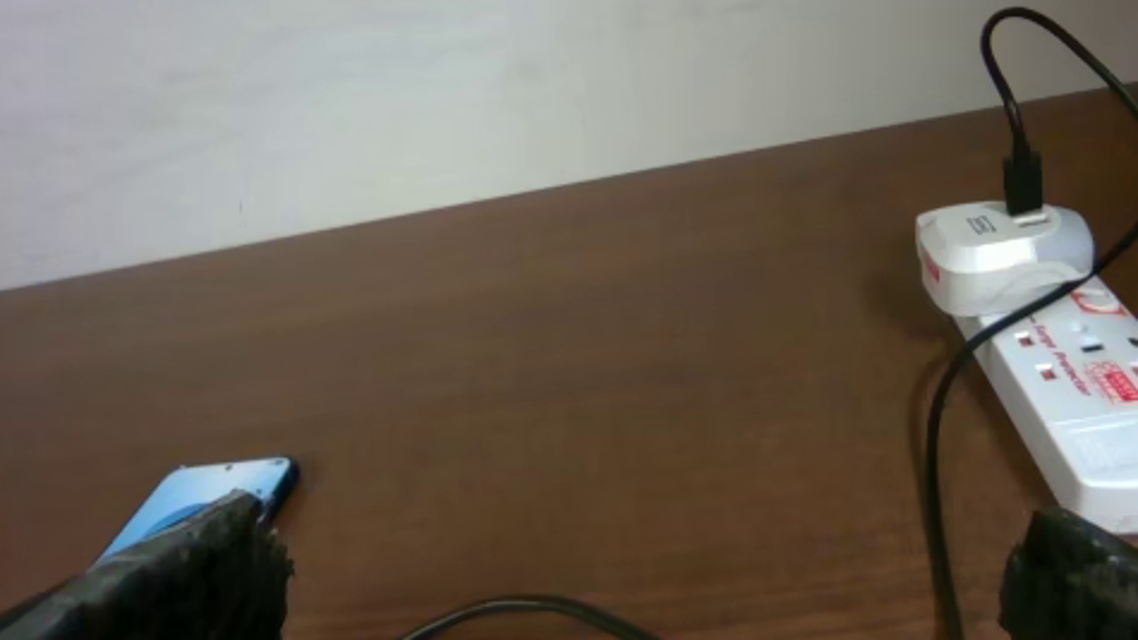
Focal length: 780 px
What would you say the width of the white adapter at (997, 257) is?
4.9 cm.
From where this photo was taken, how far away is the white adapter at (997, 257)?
33.8 cm.
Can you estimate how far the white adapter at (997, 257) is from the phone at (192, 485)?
39.3 cm.
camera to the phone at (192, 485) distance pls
37.7 cm.
